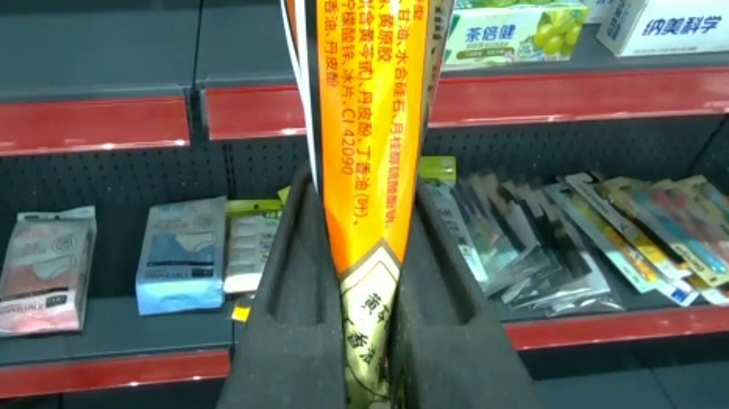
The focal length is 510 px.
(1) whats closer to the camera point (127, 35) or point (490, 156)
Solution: point (127, 35)
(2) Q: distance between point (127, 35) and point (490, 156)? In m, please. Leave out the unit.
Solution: 0.659
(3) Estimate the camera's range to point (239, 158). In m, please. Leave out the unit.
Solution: 0.859
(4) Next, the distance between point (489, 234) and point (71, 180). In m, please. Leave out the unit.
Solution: 0.678
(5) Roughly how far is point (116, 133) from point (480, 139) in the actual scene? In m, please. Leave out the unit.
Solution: 0.653
